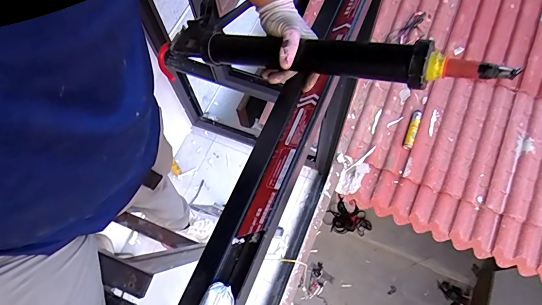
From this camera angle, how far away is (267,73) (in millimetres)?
600

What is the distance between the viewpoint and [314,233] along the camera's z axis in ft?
8.448

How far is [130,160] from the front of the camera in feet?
1.429

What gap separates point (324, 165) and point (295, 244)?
62.5 centimetres

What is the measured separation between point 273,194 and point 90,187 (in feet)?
0.785

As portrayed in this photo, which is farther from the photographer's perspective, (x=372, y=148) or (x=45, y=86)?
(x=372, y=148)

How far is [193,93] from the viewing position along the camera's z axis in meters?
2.760

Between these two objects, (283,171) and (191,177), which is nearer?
(283,171)

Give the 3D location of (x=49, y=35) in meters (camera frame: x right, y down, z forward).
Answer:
(-0.147, -0.078, 0.234)

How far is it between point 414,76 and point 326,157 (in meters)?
2.115

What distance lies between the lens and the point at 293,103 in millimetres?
581

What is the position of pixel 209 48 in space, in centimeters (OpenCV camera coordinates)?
(-11.3, -19.1, 64.7)

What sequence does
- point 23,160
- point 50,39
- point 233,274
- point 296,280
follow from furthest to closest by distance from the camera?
point 296,280 → point 233,274 → point 23,160 → point 50,39

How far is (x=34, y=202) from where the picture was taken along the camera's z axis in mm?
335

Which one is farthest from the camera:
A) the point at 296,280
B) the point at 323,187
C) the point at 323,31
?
the point at 323,187

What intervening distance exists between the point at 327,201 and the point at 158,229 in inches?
74.52

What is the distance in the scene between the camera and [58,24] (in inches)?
9.20

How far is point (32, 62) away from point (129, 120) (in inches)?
5.65

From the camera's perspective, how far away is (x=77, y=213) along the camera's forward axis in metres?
0.420

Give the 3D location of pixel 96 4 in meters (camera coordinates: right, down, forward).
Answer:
(-0.124, -0.105, 0.250)

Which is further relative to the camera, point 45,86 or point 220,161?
point 220,161

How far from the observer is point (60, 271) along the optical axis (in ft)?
1.587

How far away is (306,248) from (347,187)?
2.017ft
